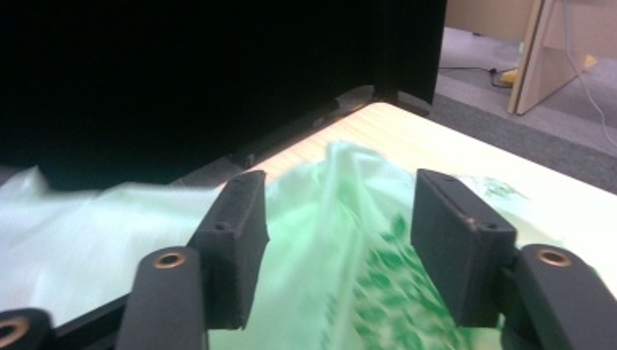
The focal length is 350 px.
(1) Give me the depth of pixel (239,81). Round it.
Solution: About 1.3 m.
(2) Which is closer to the camera if you compare pixel (21,154) and pixel (598,127)?
Solution: Pretty sure it's pixel (21,154).
(3) Report the point-to-point distance between pixel (398,8) and pixel (444,105). Round it.
Solution: Best guess: 0.6 m.
(4) What distance separates pixel (444,105) from the camera? Round it.
Solution: It's 1.8 m away.
(5) what depth is pixel (398,8) at
Round it.
Solution: Around 1.4 m.
(6) distance camera pixel (439,97)
Round it.
Solution: It's about 1.9 m away.
